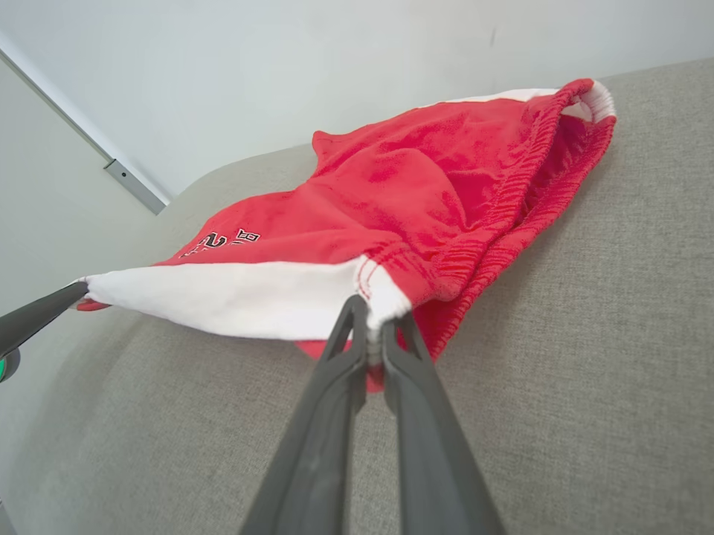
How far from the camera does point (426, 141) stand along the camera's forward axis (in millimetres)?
255

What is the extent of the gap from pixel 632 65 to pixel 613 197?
0.324 metres

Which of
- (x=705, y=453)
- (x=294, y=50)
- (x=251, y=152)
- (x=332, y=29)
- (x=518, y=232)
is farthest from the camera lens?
(x=251, y=152)

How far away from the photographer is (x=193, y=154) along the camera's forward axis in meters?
0.906

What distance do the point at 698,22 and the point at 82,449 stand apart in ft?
2.082

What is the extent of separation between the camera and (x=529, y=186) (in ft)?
0.564

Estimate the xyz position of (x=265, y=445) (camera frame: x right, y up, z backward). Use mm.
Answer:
(-43, -84, -176)

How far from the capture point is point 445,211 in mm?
190

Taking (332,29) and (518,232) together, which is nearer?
(518,232)

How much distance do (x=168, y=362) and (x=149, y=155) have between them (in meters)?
0.921

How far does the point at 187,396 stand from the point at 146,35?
719mm

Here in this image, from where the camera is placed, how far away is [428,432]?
6.0cm

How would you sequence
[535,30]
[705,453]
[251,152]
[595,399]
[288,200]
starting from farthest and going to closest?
[251,152], [535,30], [288,200], [595,399], [705,453]

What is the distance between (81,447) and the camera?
26.7 centimetres

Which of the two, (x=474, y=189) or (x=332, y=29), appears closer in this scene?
(x=474, y=189)

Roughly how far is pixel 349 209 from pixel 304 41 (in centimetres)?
41.8

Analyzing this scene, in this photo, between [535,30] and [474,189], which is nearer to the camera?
[474,189]

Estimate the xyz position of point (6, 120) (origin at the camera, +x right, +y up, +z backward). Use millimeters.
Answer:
(-822, 346, -874)

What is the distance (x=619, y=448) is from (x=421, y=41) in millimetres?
492

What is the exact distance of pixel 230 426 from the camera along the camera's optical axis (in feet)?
0.637

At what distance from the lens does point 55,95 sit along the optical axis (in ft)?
3.050

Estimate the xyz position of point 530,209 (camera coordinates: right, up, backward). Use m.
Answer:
(0.083, 0.028, -0.169)

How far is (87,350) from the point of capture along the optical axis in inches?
13.98
